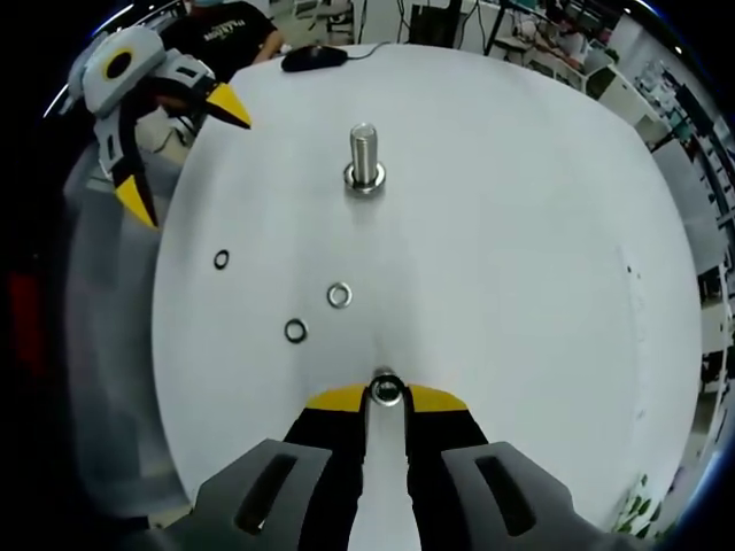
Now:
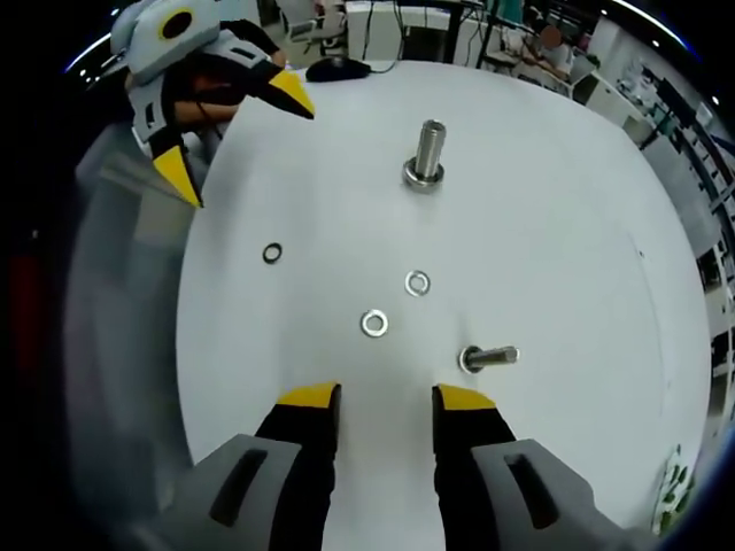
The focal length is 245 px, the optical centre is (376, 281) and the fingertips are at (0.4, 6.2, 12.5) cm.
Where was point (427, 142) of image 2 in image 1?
[360, 149]
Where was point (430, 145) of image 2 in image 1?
[363, 151]
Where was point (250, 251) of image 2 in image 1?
[206, 257]
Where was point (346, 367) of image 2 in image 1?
[274, 369]
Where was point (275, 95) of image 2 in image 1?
[215, 110]
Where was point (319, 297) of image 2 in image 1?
[254, 304]
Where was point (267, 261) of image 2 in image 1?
[217, 267]
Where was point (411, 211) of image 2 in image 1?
[349, 219]
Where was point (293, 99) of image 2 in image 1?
[229, 113]
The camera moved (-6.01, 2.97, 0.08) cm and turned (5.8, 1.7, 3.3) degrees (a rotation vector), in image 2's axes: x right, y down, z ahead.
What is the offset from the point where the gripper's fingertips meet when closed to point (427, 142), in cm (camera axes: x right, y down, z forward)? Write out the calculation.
Match in image 1: (360, 149)
Lens distortion: too large to triangulate
Depth: about 16.0 cm
Right of the camera: about 3.9 cm
Down from the camera: about -10.4 cm
Offset = (right, down, depth) - fingertips = (3.9, -10.4, 16.0) - (0.4, 6.2, 12.5) = (3.5, -16.6, 3.5) cm
Between the fingers? no
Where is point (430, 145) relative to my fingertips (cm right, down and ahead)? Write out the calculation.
Match in image 1: (363, 151)
Lens distortion: too large to triangulate
Depth: about 16.1 cm
Right of the camera: about 4.1 cm
Down from the camera: about -10.3 cm
Offset = (right, down, depth) - fingertips = (4.1, -10.3, 16.1) - (0.4, 6.2, 12.5) = (3.7, -16.5, 3.6) cm
Between the fingers? no
